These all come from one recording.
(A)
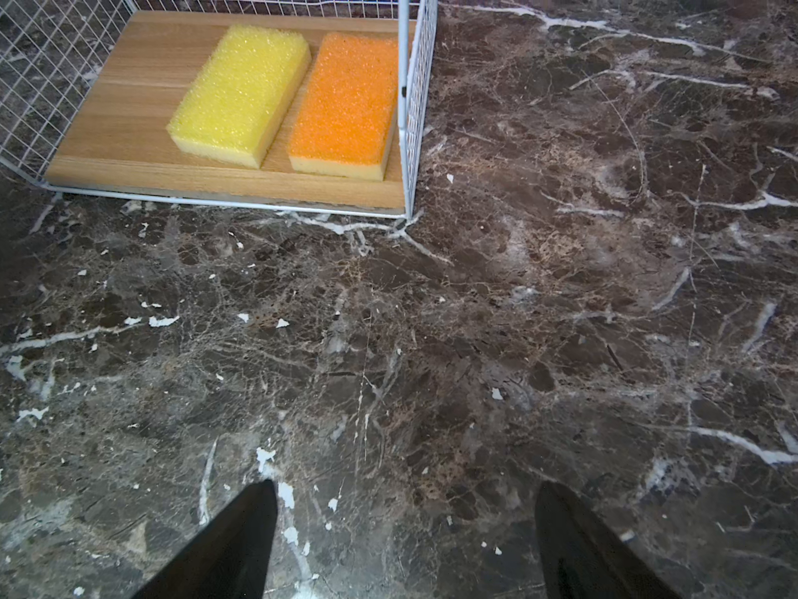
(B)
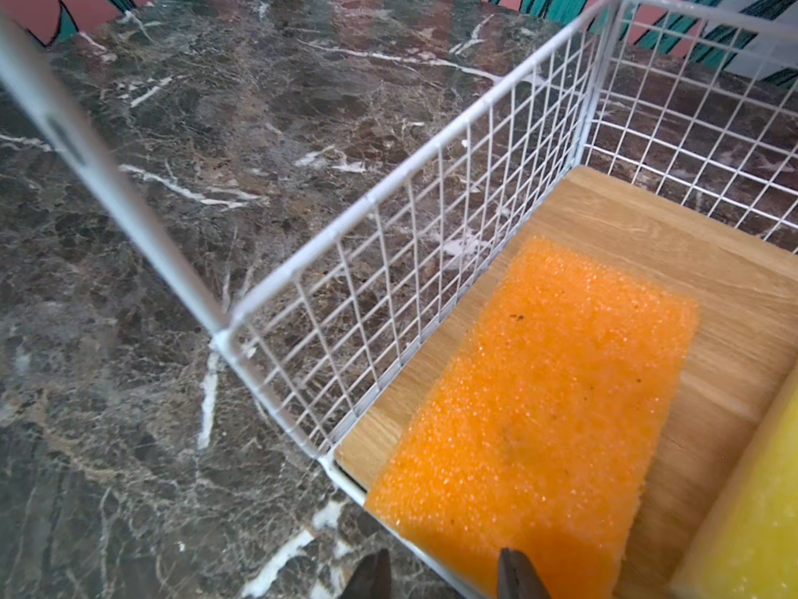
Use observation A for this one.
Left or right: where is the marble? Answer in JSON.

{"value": "right"}

